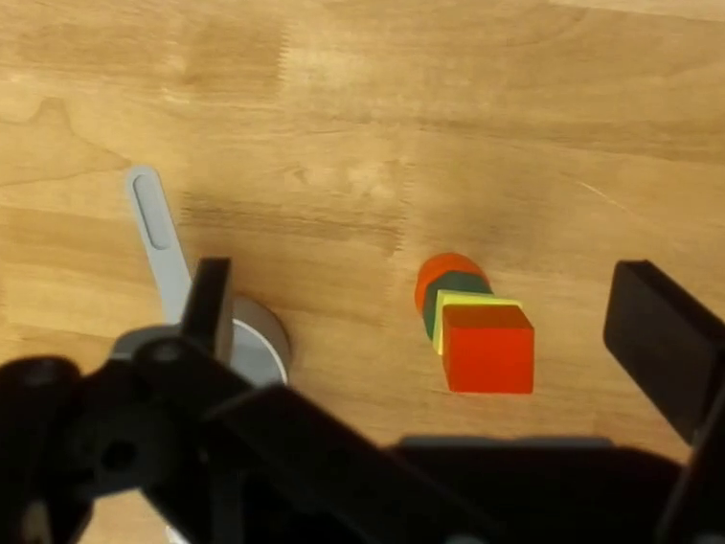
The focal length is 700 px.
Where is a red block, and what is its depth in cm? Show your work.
Position in the image: (487, 329)
Endpoints: (444, 349), (533, 349)
Span in pixels = 533 - 444 = 89 px
True span ~ 3.4 cm
Distance = focal length * true span / span in pixels = 700 * 3.4 / 89 = 26.7 cm
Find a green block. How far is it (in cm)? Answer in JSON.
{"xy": [464, 286], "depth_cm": 34.2}
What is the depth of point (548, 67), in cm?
39.2
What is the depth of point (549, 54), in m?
0.39
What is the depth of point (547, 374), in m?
0.42
